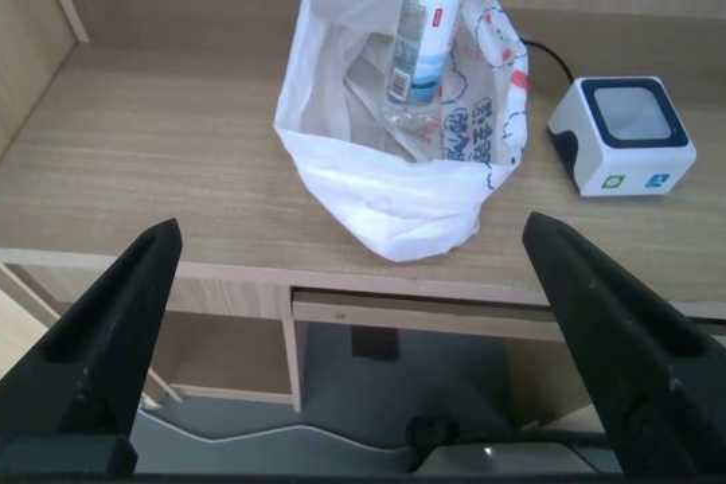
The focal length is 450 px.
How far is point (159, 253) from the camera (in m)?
0.113
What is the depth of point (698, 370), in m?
0.075
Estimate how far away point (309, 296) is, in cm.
48.2
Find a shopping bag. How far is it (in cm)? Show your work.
Location: (397, 202)
Endpoints: (276, 131), (527, 131)
Span in pixels = 527 - 276 = 251 px
Actual span ≈ 22.2 cm
Distance = focal length × actual span / span in pixels = 450 × 22.2 / 251 = 39.8 cm
